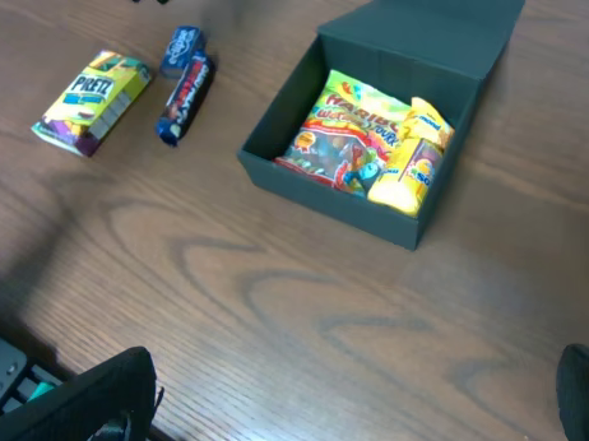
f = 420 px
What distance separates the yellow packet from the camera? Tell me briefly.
Somewhere near 408 millimetres.
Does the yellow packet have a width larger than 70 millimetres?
No.
